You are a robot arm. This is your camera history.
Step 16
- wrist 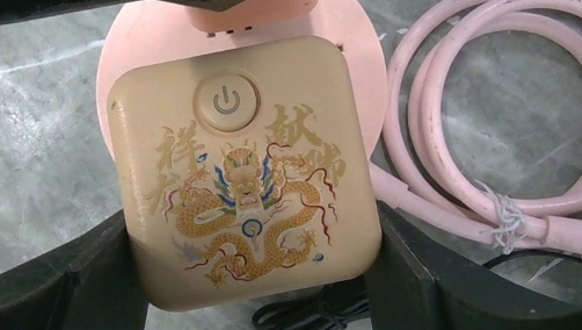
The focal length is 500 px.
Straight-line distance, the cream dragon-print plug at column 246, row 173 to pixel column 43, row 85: 13.3cm.
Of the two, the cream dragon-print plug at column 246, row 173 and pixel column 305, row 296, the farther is pixel column 305, row 296.
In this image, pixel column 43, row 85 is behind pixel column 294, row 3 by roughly 4.9cm.
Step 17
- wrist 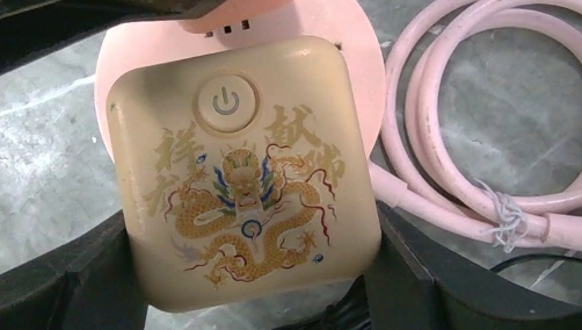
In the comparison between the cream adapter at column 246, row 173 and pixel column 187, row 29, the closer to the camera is the cream adapter at column 246, row 173.
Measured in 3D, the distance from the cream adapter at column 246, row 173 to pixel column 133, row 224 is 2.7cm.
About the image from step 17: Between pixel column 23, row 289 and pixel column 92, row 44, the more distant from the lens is pixel column 92, row 44.
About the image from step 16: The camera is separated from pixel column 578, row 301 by 19.8cm.
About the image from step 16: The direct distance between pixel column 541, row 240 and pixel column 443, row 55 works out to 7.7cm.
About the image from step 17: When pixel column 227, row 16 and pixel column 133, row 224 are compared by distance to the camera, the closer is pixel column 133, row 224.
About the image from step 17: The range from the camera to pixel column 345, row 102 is 11.3cm.
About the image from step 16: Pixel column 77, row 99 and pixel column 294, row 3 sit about 10.2cm from each other.
